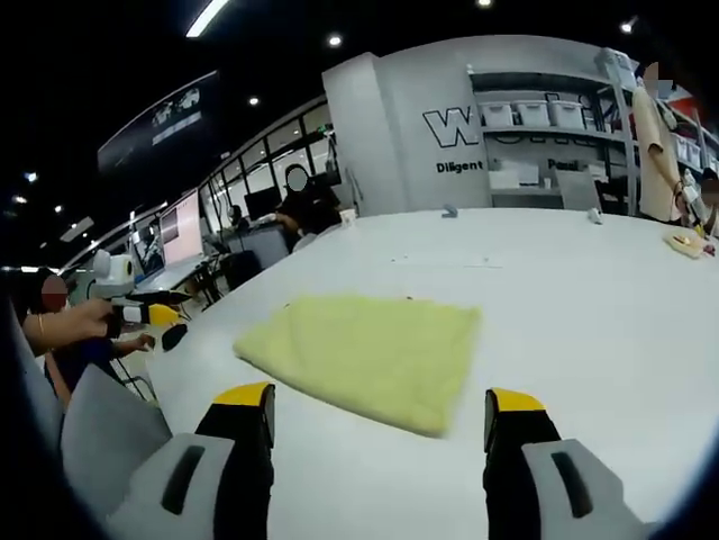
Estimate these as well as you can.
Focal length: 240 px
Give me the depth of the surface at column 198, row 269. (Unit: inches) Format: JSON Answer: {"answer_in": 24.2}
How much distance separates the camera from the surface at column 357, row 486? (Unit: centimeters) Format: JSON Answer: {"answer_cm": 15.4}
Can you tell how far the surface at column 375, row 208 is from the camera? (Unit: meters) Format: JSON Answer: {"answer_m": 2.744}
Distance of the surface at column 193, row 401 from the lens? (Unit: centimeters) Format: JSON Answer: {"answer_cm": 27.0}
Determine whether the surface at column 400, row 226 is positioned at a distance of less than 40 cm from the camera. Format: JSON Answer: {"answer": false}
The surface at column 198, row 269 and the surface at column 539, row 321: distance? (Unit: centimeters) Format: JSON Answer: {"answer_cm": 87.5}
